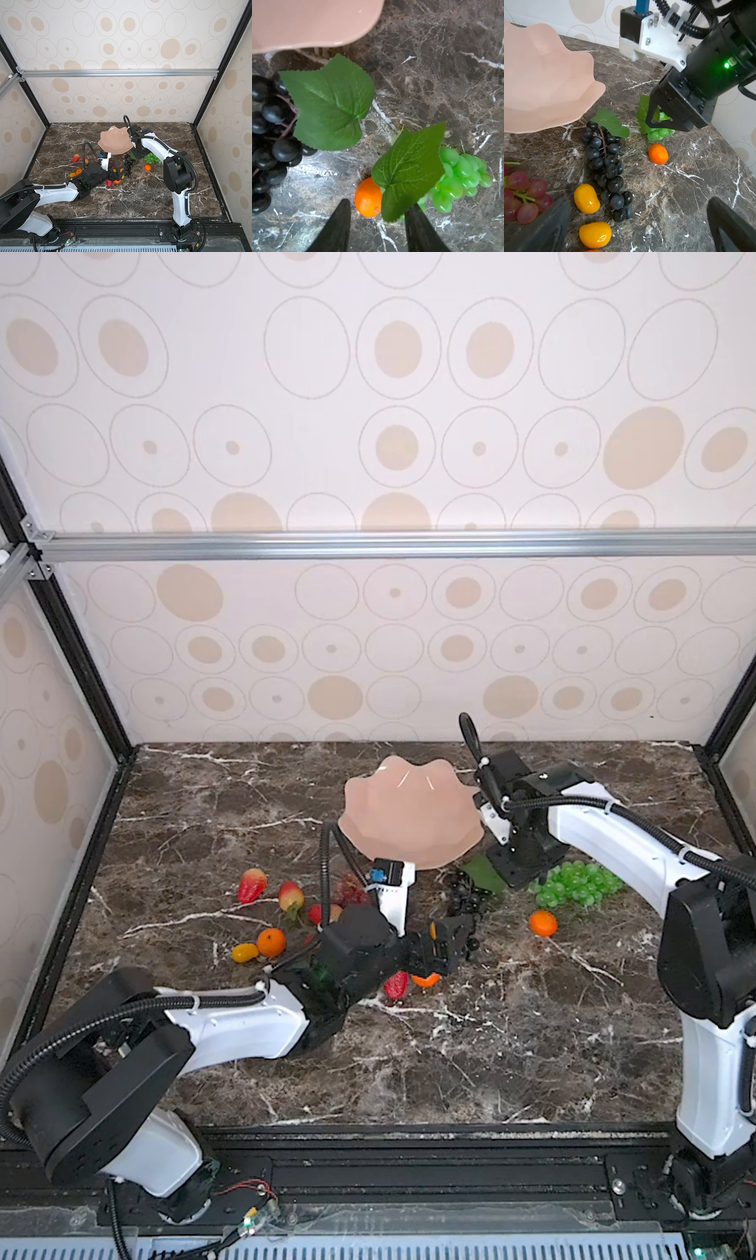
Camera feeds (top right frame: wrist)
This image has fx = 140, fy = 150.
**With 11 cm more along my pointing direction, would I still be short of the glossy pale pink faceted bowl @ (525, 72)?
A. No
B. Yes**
B. Yes

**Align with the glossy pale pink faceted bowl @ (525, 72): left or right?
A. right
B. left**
B. left

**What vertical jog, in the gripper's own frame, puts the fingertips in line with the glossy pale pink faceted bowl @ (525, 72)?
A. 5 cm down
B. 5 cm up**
B. 5 cm up

